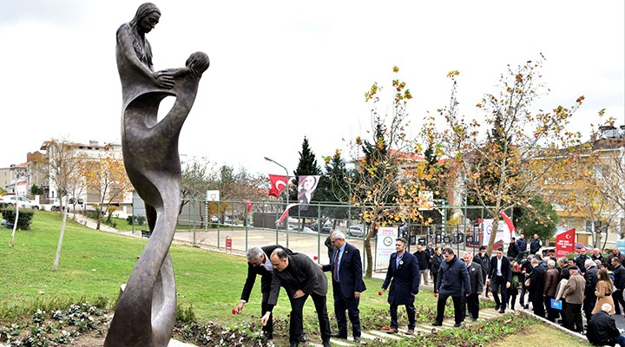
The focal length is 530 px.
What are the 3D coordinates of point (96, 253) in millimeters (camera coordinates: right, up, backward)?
(-7342, -2733, -18141)

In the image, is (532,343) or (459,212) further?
(459,212)

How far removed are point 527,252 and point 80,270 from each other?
61.1 feet

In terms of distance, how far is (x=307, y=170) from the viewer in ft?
159

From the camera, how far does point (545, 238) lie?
42594 millimetres

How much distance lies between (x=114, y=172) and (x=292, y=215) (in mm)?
18616

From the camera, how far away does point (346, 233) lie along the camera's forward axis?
866 inches

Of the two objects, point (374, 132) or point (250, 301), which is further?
point (374, 132)

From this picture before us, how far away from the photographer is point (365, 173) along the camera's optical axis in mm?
22375

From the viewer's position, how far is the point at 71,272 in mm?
13664

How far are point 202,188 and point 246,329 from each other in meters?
37.7

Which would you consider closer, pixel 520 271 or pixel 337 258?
pixel 337 258

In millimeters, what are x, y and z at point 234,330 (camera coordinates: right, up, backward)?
(-1154, -2339, -7914)

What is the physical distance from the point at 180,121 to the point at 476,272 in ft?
27.6

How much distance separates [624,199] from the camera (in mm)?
30719

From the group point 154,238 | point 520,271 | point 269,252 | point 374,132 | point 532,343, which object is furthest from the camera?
point 374,132

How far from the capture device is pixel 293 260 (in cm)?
741

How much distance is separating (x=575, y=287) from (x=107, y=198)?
48.0m

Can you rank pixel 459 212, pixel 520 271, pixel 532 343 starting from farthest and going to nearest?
pixel 459 212, pixel 520 271, pixel 532 343

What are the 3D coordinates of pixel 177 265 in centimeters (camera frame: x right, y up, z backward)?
(-450, -308, -1775)

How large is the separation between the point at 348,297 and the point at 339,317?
37 centimetres

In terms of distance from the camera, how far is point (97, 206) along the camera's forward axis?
44969 mm

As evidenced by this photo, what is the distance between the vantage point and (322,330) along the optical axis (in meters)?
7.66
